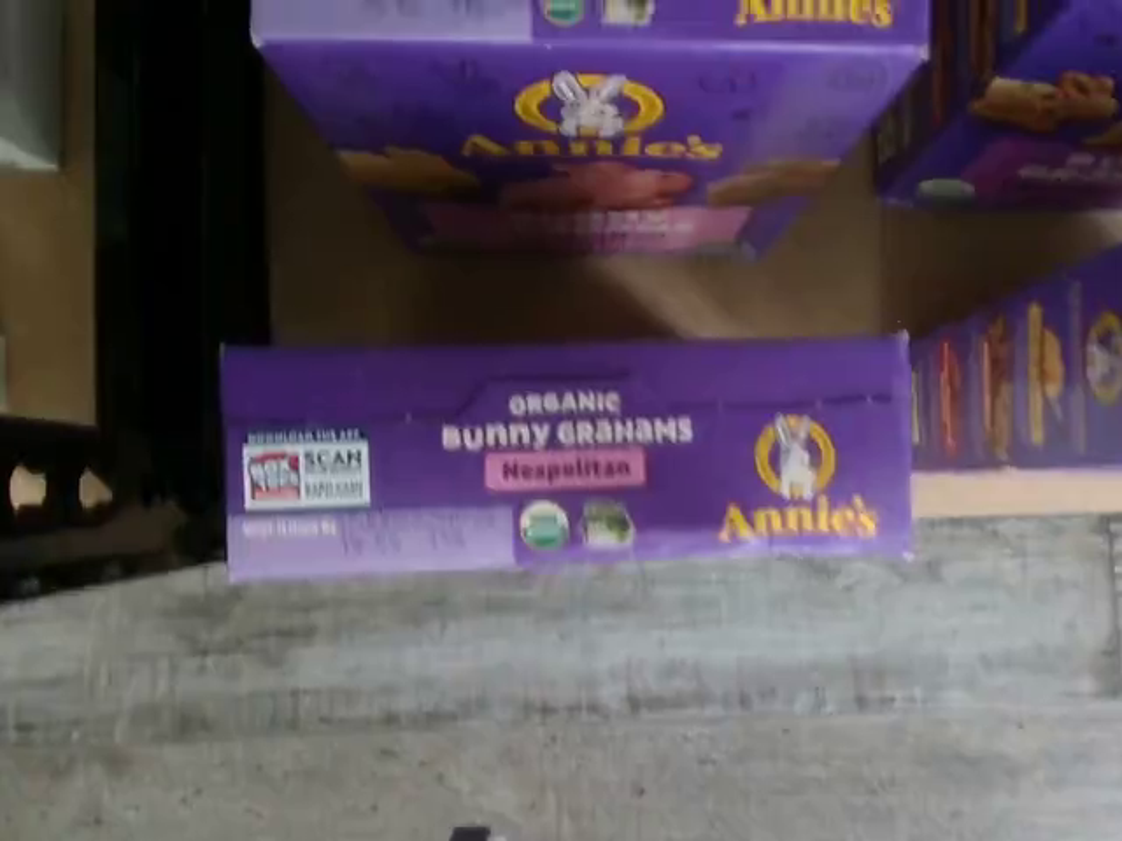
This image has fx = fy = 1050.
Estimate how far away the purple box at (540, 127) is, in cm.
25.7
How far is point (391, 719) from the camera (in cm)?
47.8
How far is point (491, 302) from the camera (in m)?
0.416
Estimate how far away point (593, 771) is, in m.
0.473
